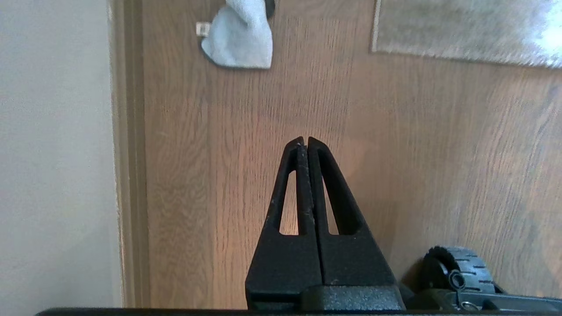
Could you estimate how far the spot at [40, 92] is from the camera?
30.5 cm
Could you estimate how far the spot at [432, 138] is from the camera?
53.4 cm
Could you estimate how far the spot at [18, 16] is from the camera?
27.2 cm
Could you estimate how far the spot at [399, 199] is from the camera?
56.1 cm
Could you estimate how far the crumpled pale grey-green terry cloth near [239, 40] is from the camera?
44.9 cm
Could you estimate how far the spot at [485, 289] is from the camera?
45.9 cm
